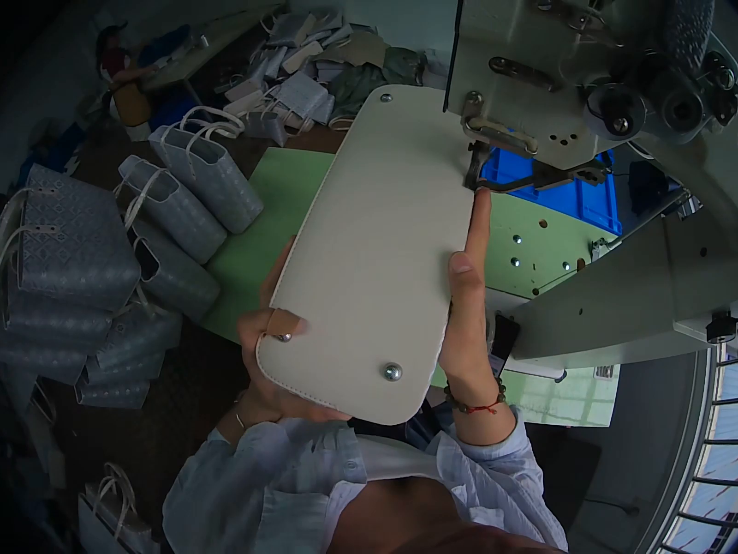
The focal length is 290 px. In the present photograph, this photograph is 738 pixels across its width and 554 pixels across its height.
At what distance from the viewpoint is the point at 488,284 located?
64.9 centimetres

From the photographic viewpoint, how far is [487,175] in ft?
0.71

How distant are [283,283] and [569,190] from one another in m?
0.91

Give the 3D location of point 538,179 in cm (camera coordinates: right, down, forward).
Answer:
(11.8, -6.9, 16.5)

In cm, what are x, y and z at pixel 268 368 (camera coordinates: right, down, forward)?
(-7.2, 6.3, 18.4)

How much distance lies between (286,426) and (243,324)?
192 mm

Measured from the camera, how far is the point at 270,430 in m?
0.28

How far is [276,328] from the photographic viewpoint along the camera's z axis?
0.18 meters

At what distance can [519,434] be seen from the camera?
278mm

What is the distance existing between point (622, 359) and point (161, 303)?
1209mm

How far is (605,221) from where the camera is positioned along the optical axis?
2.220ft

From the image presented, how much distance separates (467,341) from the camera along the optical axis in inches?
7.08

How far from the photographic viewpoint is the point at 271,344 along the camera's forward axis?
0.19 m

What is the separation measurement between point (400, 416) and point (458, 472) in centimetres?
15.4

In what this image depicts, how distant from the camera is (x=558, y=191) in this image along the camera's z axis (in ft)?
2.35

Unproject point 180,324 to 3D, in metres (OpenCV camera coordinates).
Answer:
(-0.495, 0.122, 0.617)

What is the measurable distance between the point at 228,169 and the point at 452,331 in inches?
22.35
